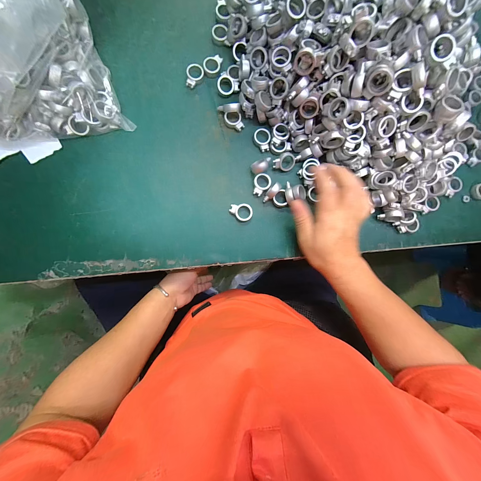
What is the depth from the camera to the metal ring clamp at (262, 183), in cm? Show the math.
Edge pixels: (260, 173), (260, 196)
True size parallel to the image plane ≈ 3.5 cm
Size in the image = 196 - 173 = 23 px
Focal length ≈ 210 px
Distance = focal length * true size / size in the image = 210 * 3.5 / 23 = 32.0 cm
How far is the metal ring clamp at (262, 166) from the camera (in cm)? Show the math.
Edge pixels: (250, 166), (270, 160)
True size parallel to the image plane ≈ 3.2 cm
Size in the image = sqrt((270 - 250)^2 + (166 - 160)^2) = 21 px
Distance = focal length * true size / size in the image = 210 * 3.2 / 21 = 32.0 cm
